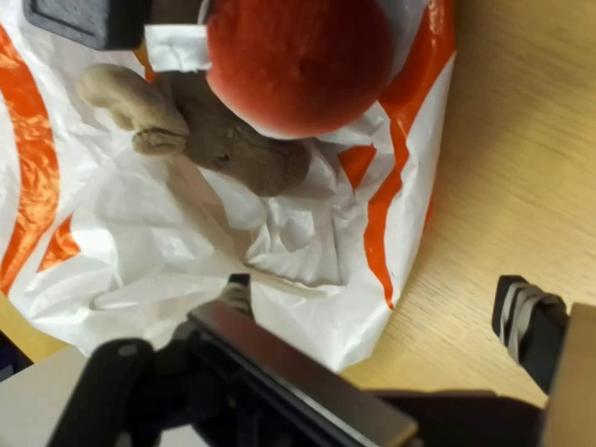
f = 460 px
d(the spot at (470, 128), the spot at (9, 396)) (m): 0.503
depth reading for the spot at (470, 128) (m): 0.235
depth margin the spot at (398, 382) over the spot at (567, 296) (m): 0.089
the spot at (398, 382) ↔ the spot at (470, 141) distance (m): 0.184
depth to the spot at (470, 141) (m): 0.237
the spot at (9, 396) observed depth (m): 0.464
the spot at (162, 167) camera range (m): 0.231
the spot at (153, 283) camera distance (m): 0.232
